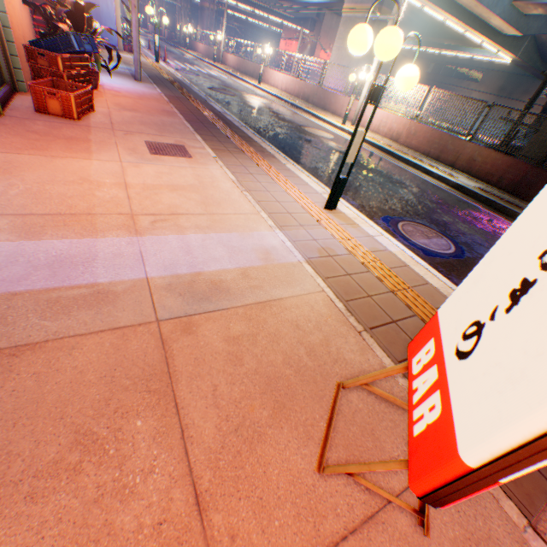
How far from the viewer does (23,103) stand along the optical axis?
475 cm

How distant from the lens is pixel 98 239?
2.45 meters

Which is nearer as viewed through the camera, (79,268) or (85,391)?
(85,391)

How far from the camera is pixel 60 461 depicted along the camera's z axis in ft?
4.02

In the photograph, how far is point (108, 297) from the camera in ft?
6.52

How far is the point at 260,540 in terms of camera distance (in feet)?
3.88

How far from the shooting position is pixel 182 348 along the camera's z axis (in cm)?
181

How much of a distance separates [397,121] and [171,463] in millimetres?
14806

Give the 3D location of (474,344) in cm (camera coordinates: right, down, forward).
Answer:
(75, 26, 101)

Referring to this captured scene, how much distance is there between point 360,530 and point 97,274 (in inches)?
90.9

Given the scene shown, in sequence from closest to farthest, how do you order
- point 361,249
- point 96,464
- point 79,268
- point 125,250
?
point 96,464 → point 79,268 → point 125,250 → point 361,249

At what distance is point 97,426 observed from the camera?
1.36m

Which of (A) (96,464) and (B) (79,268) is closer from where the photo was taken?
(A) (96,464)

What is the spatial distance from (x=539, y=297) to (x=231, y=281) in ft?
6.59

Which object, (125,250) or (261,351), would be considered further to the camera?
(125,250)

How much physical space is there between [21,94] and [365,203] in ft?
22.6

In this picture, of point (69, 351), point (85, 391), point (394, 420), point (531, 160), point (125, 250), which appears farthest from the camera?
point (531, 160)

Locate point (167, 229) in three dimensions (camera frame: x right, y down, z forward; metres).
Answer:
(-1.10, -0.46, 2.84)

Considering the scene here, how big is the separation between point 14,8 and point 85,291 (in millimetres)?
6726

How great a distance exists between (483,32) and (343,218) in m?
25.6

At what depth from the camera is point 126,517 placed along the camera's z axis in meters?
1.14

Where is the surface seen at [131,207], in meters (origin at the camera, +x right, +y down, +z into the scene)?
(-1.56, -0.73, 3.00)

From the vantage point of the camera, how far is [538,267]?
88cm
